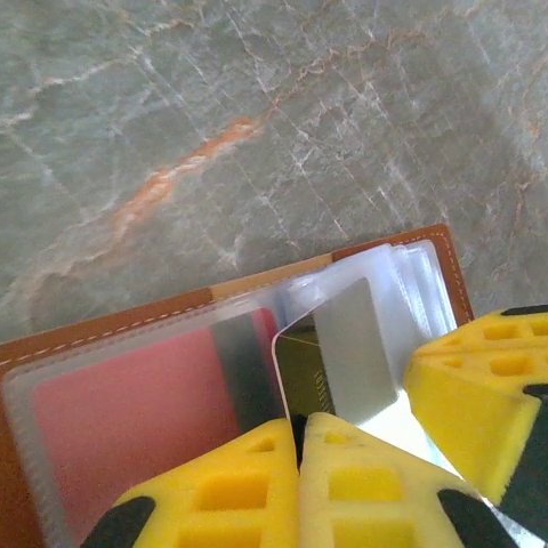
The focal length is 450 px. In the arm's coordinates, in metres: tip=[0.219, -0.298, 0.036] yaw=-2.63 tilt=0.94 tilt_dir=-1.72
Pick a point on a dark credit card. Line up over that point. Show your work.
Dark credit card: pixel (315, 376)
Going straight down, the gripper lands at: (246, 432)
Error right in the picture ≈ 0.011 m
Error up in the picture ≈ 0.013 m
Picture right, in the arm's axes = (cos(yaw), sin(yaw)) = (cos(-2.63), sin(-2.63)) = (-0.872, -0.490)
Picture up, in the arm's axes = (-sin(yaw), cos(yaw)) = (0.490, -0.872)
Move = error right · picture right + error up · picture up = 0.011 · (-0.872, -0.490) + 0.013 · (0.490, -0.872) = (-0.003, -0.017) m
Goal = tip + move = (0.219, -0.298) + (-0.003, -0.017) = (0.216, -0.315) m
Distance to move = √((-0.003)² + (-0.017)²) = 0.017 m
Lined up before the move (within 0.02 m)? 0.017 < 0.02, so yes
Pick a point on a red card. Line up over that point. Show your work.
Red card: pixel (127, 424)
Going straight down, the gripper lands at: (246, 432)
Error right in the picture ≈ -0.031 m
Error up in the picture ≈ 0.005 m
Picture right, in the arm's axes = (cos(yaw), sin(yaw)) = (cos(-2.63), sin(-2.63)) = (-0.872, -0.490)
Picture up, in the arm's axes = (-sin(yaw), cos(yaw)) = (0.490, -0.872)
Move = error right · picture right + error up · picture up = -0.031 · (-0.872, -0.490) + 0.005 · (0.490, -0.872) = (0.029, 0.011) m
Goal = tip + move = (0.219, -0.298) + (0.029, 0.011) = (0.248, -0.287) m
Distance to move = √(0.029² + 0.011²) = 0.031 m
Lined up before the move (within 0.02 m)? 0.031 ≥ 0.02, so no
